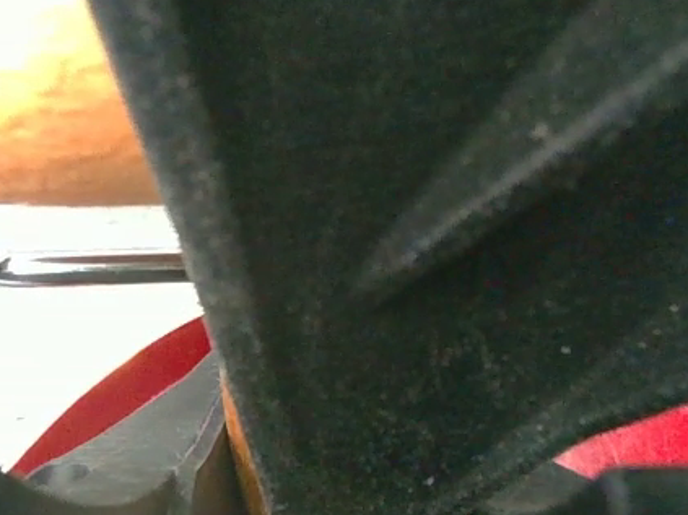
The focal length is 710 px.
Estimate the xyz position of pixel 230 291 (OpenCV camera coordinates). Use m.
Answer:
(-0.007, 0.002, 0.043)

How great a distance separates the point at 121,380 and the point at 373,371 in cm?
17.9

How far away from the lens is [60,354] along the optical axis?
23.0 cm

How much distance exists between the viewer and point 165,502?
5.8 cm

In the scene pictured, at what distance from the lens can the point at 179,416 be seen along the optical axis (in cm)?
9.3

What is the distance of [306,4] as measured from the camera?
0.109ft

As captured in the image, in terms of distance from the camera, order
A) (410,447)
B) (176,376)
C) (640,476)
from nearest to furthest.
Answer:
(640,476), (410,447), (176,376)

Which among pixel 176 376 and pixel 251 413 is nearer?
pixel 251 413

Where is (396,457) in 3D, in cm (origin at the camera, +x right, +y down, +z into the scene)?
(0.4, 1.6, 5.5)

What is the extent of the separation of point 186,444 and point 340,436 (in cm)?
3.7

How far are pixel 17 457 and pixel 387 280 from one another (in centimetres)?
21.2

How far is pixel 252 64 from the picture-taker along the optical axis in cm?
3.4

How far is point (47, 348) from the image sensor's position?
230 mm

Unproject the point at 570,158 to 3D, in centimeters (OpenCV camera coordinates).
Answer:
(1.2, -0.5, 3.8)

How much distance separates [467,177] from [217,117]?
0.014m

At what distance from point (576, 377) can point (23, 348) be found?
0.217 m

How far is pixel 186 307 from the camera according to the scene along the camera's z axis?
9.44 inches

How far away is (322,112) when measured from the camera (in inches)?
1.45

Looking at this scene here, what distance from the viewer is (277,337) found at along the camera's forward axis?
4.6cm

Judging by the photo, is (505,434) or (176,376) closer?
(505,434)

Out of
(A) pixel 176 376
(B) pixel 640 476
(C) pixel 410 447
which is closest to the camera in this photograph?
(B) pixel 640 476

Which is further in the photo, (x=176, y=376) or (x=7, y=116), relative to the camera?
(x=176, y=376)
